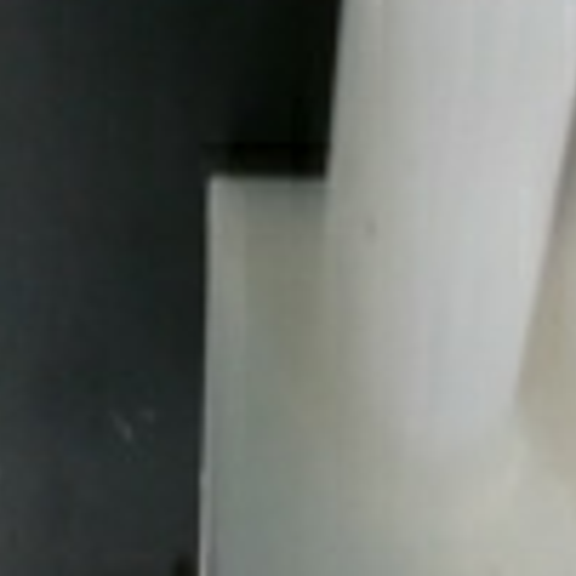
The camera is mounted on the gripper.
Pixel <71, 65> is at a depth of 0.08 m.
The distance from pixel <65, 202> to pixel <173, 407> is 0.02 m.
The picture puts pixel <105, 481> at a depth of 0.10 m.
